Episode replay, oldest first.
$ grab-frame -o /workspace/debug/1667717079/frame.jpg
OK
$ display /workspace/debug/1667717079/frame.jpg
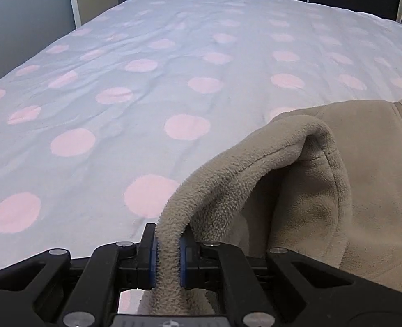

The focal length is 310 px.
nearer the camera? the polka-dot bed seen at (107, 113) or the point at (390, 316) The point at (390, 316).
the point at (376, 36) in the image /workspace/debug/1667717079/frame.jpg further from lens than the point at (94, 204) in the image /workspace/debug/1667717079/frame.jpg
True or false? True.
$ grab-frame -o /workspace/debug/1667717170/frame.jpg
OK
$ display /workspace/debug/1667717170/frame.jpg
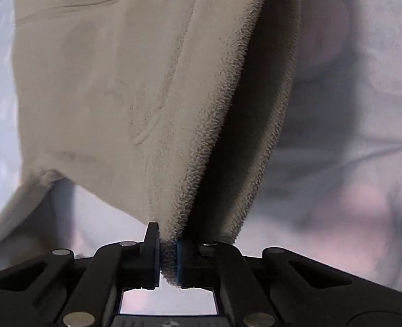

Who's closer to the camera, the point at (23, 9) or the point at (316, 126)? The point at (316, 126).
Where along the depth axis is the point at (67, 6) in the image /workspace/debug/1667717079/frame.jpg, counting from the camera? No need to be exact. 1.69m.
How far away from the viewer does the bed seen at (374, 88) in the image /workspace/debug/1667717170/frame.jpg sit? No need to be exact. 0.19m.
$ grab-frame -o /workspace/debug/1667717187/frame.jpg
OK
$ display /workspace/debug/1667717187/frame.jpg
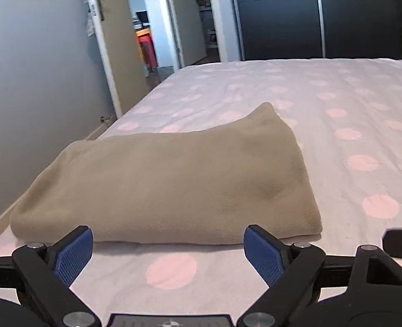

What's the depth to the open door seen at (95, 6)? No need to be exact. 1.72m.
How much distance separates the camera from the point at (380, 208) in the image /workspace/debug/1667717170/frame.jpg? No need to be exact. 0.20m.
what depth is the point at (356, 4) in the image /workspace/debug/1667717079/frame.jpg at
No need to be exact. 1.89m.
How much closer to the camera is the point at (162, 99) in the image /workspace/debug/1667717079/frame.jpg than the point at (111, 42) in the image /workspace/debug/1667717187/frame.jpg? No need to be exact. 1.39m.
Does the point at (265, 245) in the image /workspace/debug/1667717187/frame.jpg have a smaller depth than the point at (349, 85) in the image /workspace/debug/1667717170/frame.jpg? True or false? True.
